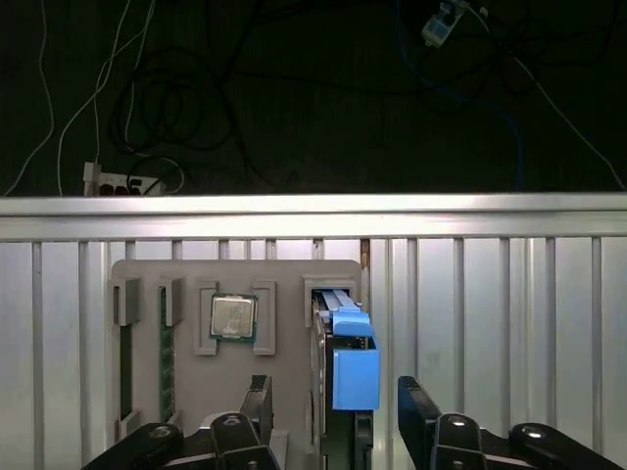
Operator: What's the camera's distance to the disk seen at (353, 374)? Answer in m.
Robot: 0.169 metres.
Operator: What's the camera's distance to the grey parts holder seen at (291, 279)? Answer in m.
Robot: 0.320 metres.
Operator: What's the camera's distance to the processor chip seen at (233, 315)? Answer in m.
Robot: 0.307 metres.
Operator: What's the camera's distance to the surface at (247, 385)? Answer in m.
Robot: 0.320 metres.
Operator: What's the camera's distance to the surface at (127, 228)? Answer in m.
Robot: 0.327 metres.
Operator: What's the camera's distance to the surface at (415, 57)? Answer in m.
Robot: 1.146 metres.
